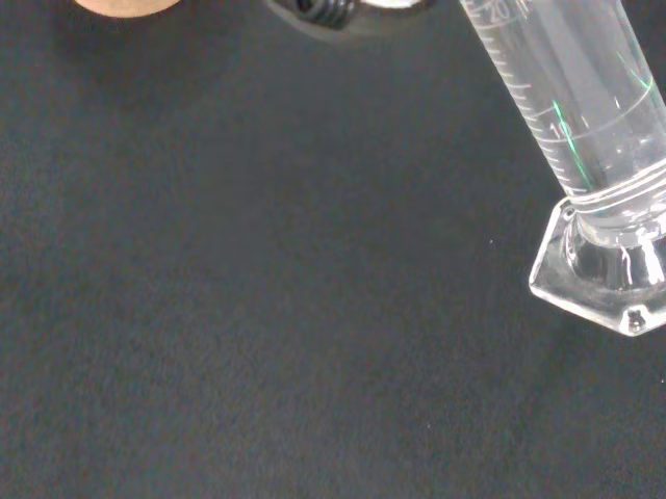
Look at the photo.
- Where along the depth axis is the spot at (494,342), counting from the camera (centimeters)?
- 25.7 centimeters
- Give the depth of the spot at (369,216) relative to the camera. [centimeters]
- 26.6 centimeters
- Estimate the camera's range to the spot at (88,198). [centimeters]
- 27.7 centimeters
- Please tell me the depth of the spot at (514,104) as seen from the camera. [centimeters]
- 26.6 centimeters
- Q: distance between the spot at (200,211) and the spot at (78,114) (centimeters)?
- 7.0 centimeters
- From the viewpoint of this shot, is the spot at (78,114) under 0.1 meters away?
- No
